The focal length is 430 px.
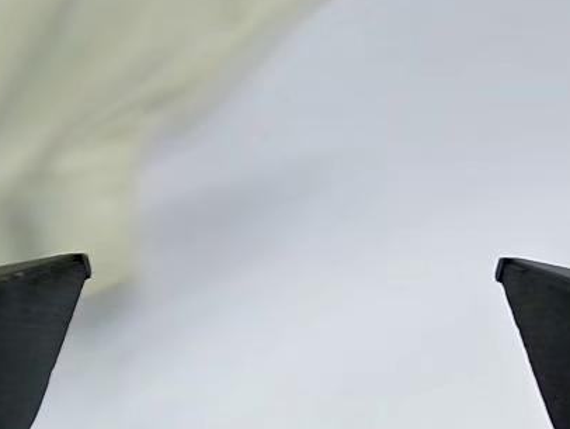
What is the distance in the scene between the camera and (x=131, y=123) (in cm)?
17.3

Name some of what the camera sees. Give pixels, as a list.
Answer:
- shirt [61,34]

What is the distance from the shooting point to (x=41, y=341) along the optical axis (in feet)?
0.274

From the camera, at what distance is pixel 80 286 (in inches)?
3.87

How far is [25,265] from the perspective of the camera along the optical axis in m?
0.085

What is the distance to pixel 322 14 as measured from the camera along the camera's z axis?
0.197 m

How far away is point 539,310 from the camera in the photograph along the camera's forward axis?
0.269 feet

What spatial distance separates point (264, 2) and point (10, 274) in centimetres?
15.9

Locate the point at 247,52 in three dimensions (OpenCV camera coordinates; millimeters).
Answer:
(-16, -69, 187)

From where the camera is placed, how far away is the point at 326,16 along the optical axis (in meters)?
0.198

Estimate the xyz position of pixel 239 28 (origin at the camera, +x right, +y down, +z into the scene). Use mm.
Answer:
(-19, -79, 187)

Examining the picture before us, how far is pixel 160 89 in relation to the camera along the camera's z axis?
17.7 centimetres
